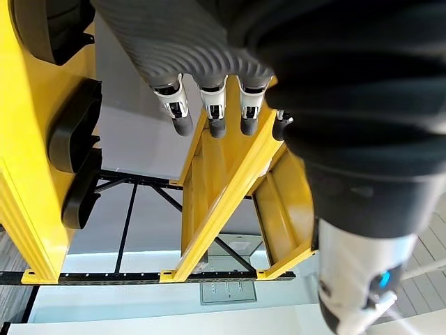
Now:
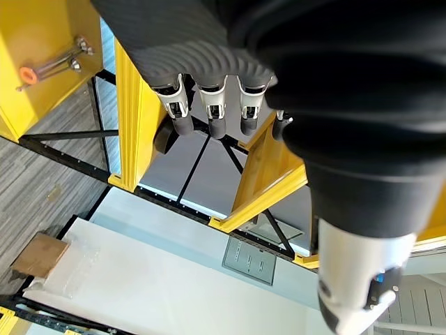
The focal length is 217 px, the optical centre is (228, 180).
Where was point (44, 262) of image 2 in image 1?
out of view
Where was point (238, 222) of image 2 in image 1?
[189, 267]
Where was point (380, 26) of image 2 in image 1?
on the gripper
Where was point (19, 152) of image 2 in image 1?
out of view
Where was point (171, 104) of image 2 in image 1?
on the gripper
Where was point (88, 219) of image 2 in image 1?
[25, 321]
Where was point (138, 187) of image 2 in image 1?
[62, 275]
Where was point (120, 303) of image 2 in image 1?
out of view
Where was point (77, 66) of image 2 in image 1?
out of view
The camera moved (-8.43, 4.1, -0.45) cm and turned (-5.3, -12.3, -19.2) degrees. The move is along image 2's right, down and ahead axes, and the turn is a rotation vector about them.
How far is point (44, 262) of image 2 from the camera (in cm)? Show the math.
In image 1: out of view, so can't triangulate
Depth ≈ 148.5 cm
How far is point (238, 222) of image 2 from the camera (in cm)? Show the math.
In image 1: (189, 267)
Lens distortion: small
Corrected for the turn = (189, 267) rotated by (5.3, 12.3, 19.2) degrees = (214, 234)
Disparity in x = 214 - 238 = -24 px
Pixels from centre = 214 - 228 = -14 px
Depth = (focal length · move right - pixels from centre · move ahead) / disparity = (217 · (-8.43) - (-14) · (-0.45)) / (-24) = (-1829.31 - 6.3) / (-24) = -1835.61 / (-24) = 76.5 cm
